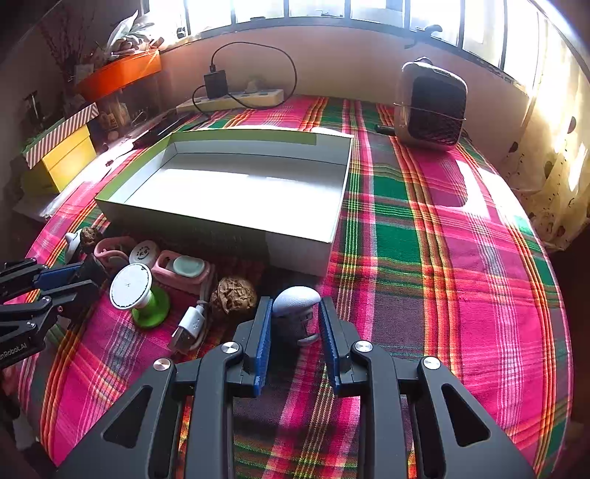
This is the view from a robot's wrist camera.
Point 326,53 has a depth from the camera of 378 mm.
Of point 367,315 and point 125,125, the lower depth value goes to point 367,315.
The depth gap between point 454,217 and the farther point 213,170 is 52 mm.
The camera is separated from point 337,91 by 452 mm.
